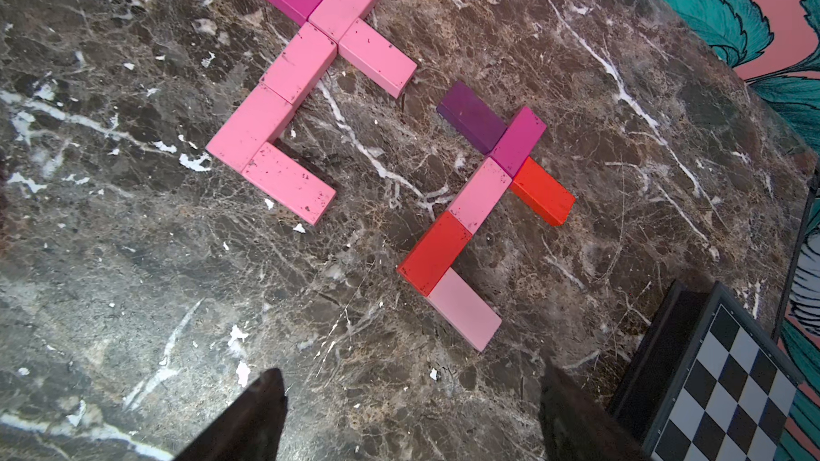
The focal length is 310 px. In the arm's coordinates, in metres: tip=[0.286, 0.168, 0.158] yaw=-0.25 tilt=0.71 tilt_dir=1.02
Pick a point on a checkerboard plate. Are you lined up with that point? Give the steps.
Checkerboard plate: at (734, 400)
Going straight down, the gripper lands at: (365, 319)
Gap right in the picture ≈ 0.322 m
Gap up in the picture ≈ -0.068 m
Picture right, in the arm's axes = (cos(yaw), sin(yaw)) = (cos(-0.25), sin(-0.25)) = (0.969, -0.247)
Picture up, in the arm's axes = (-sin(yaw), cos(yaw)) = (0.247, 0.969)
Move = gap right · picture right + gap up · picture up = 0.322 · (0.969, -0.247) + (-0.068) · (0.247, 0.969) = (0.295, -0.145) m
Target = tip + move = (0.286, 0.168) + (0.295, -0.145) = (0.581, 0.023) m
Distance to move = √(0.295² + (-0.145)²) = 0.329 m
Lined up (within 0.02 m)? 0.329 ≥ 0.02, so no
